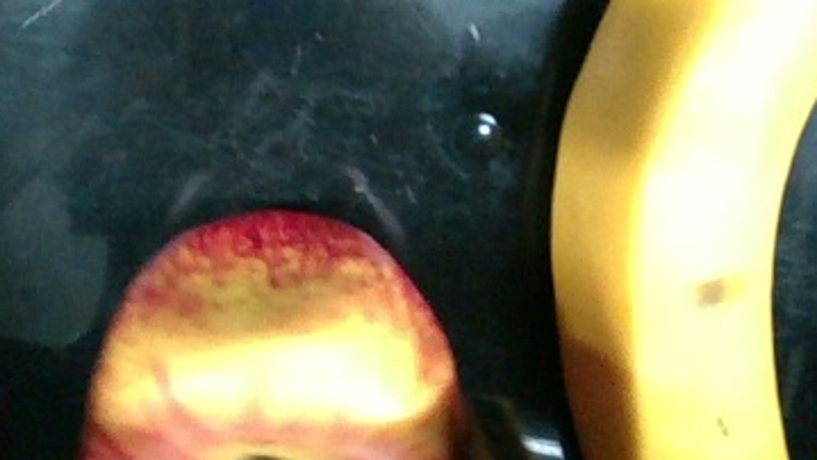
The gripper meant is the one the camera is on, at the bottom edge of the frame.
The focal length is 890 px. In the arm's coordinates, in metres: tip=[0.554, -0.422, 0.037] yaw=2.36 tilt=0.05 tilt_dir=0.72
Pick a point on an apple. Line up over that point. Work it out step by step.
Apple: at (269, 447)
Going straight down, the gripper lands at: (234, 455)
Offset right in the image ≈ 0.008 m
Offset up in the image ≈ 0.018 m
Image right, in the arm's axes = (cos(yaw), sin(yaw)) = (cos(2.36), sin(2.36)) = (-0.710, 0.704)
Image up, in the arm's axes = (-sin(yaw), cos(yaw)) = (-0.704, -0.710)
Move = offset right * image right + offset up * image up = 0.008 * (-0.710, 0.704) + 0.018 * (-0.704, -0.710) = (-0.018, -0.007) m
New position = tip + move = (0.554, -0.422) + (-0.018, -0.007) = (0.536, -0.429) m
Distance to move = sqrt((-0.018)^2 + (-0.007)^2) = 0.019 m
Lined up already (within 0.02 m)? 0.019 < 0.02, so yes
